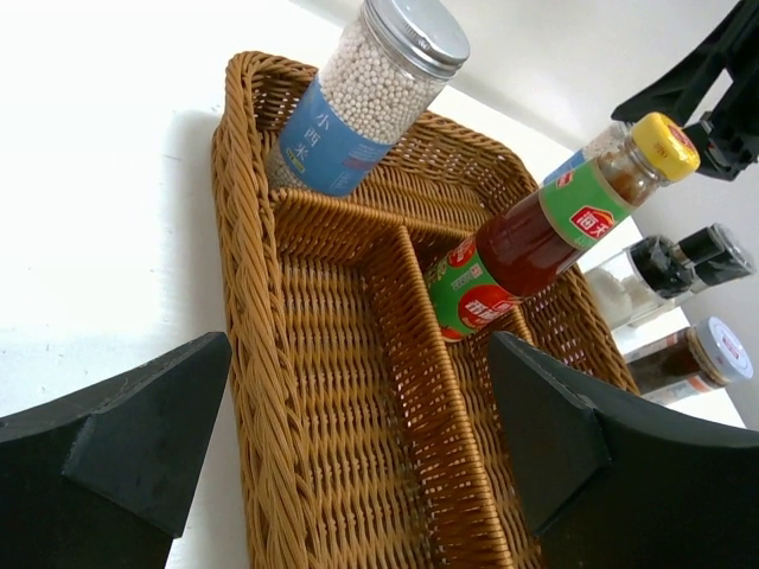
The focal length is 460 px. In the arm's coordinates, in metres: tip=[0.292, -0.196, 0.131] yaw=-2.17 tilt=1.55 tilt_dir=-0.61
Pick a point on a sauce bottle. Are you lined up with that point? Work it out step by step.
Sauce bottle: at (517, 254)
Spot straight below the gripper: (281, 405)
Error right in the image ~ 0.103 m
Error up in the image ~ 0.094 m
Image right, in the arm's axes = (cos(yaw), sin(yaw)) = (cos(-2.17), sin(-2.17)) = (-0.564, -0.826)
Image up, in the arm's axes = (-sin(yaw), cos(yaw)) = (0.826, -0.564)
Move = error right * image right + error up * image up = 0.103 * (-0.564, -0.826) + 0.094 * (0.826, -0.564) = (0.020, -0.138) m
Target = tip + move = (0.292, -0.196) + (0.020, -0.138) = (0.312, -0.334) m
Length of the move = sqrt(0.020**2 + (-0.138)**2) = 0.139 m
Lined up (within 0.02 m)? 0.139 >= 0.02, so no
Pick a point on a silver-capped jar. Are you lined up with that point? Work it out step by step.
Silver-capped jar: at (401, 50)
Spot straight below the gripper: (281, 405)
Error right in the image ~ 0.000 m
Error up in the image ~ 0.143 m
Image right, in the arm's axes = (cos(yaw), sin(yaw)) = (cos(-2.17), sin(-2.17)) = (-0.564, -0.826)
Image up, in the arm's axes = (-sin(yaw), cos(yaw)) = (0.826, -0.564)
Move = error right * image right + error up * image up = 0.000 * (-0.564, -0.826) + 0.143 * (0.826, -0.564) = (0.118, -0.081) m
Target = tip + move = (0.292, -0.196) + (0.118, -0.081) = (0.410, -0.277) m
Length of the move = sqrt(0.118**2 + (-0.081)**2) = 0.143 m
Lined up (within 0.02 m)? 0.143 >= 0.02, so no
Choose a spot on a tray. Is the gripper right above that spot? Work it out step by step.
Tray: at (372, 447)
Spot straight below the gripper: (281, 405)
Error right in the image ~ 0.078 m
Error up in the image ~ 0.013 m (measured parallel to the ground, though from here the point appears below the landing spot)
Image right, in the arm's axes = (cos(yaw), sin(yaw)) = (cos(-2.17), sin(-2.17)) = (-0.564, -0.826)
Image up, in the arm's axes = (-sin(yaw), cos(yaw)) = (0.826, -0.564)
Move = error right * image right + error up * image up = 0.078 * (-0.564, -0.826) + 0.013 * (0.826, -0.564) = (-0.033, -0.072) m
Target = tip + move = (0.292, -0.196) + (-0.033, -0.072) = (0.259, -0.268) m
Length of the move = sqrt((-0.033)**2 + (-0.072)**2) = 0.079 m
Lined up (within 0.02 m)? 0.079 >= 0.02, so no
